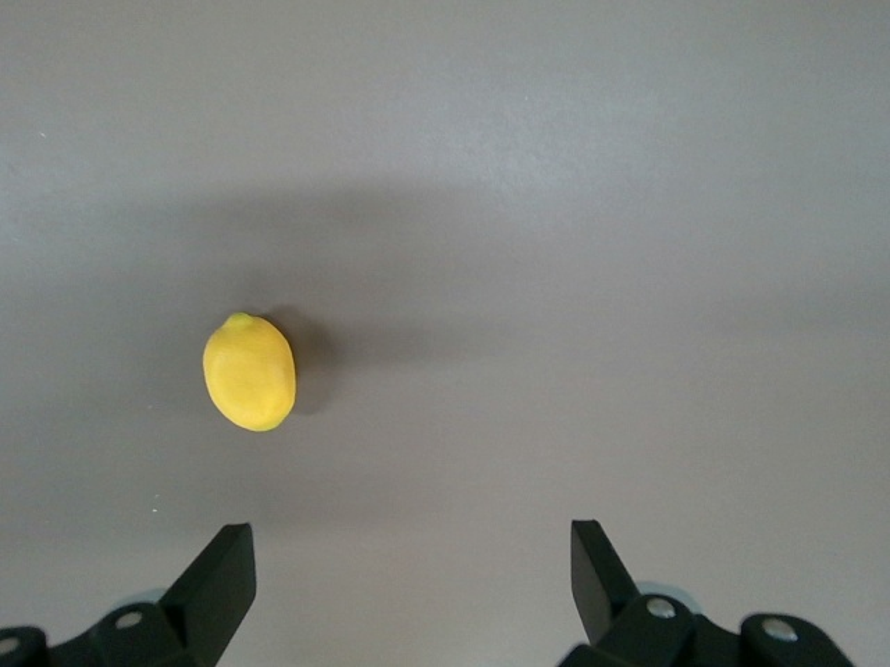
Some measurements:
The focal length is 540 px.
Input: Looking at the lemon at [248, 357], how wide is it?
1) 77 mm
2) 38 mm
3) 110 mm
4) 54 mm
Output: 1
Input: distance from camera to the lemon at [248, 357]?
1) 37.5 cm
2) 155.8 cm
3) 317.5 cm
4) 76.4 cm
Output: 1
